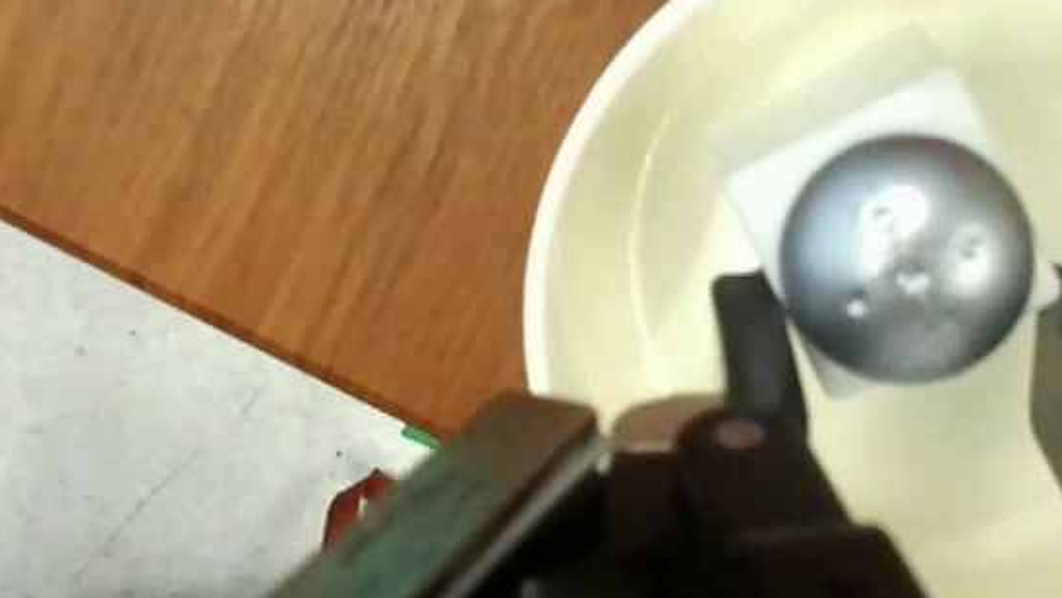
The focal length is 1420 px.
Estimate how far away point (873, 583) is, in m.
0.10
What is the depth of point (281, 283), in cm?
27.3
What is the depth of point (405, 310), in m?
0.27
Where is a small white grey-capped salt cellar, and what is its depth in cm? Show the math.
Position in the image: (912, 258)
Edges: (842, 154), (969, 366)
Size in the image = √((969 − 842)² + (366 − 154)²) = 247 px
Physical size ≈ 2.8 cm
Depth = focal length × physical size ÷ size in the image = 1420 × 2.8 ÷ 247 = 16.1 cm
